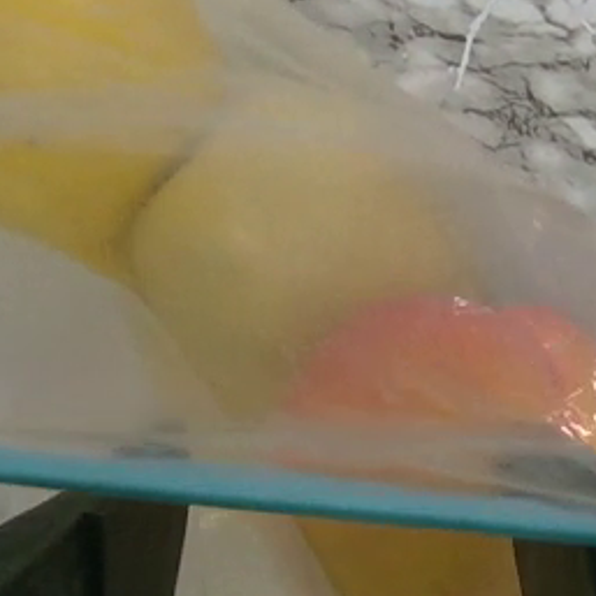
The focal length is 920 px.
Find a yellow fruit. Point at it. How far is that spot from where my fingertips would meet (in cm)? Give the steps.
Where the fingertips would meet: pixel (347, 441), depth ≈ 14.9 cm
Yellow fruit: pixel (288, 226), depth ≈ 23.6 cm
Forward = object depth - fingertip depth = 23.6 - 14.9 = 8.7 cm
Right of the fingertips ≈ -1.9 cm
Down from the fingertips ≈ -4.5 cm
Straight-line distance = sqrt(forward^2 + right^2 + down^2) = sqrt(8.7^2 + (-1.9)^2 + (-4.5)^2) = 10.0 cm
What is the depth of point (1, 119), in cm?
23.8
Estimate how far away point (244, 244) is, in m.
0.232
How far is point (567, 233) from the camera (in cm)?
25.4
